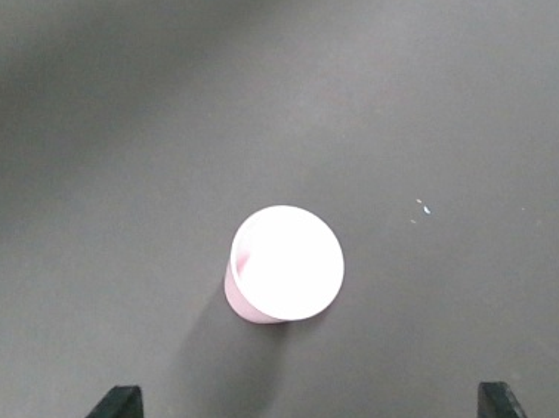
How wide is the upright pink cup where the fingers would close on it, in inches? Just the number.

3.1

How far from the camera would you say the upright pink cup is, in inches? Just the number.

15.2

